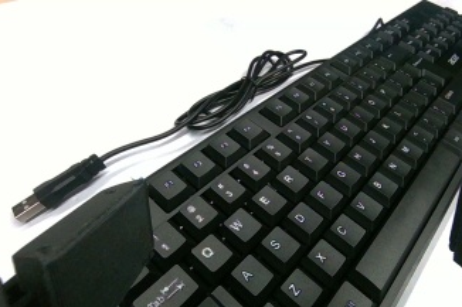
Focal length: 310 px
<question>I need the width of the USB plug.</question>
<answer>Somewhere near 1.2cm.</answer>
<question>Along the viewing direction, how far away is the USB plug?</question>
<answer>About 15.7cm.</answer>
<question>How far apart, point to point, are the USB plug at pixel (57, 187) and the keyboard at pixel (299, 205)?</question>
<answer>Around 12.5cm, point to point.</answer>
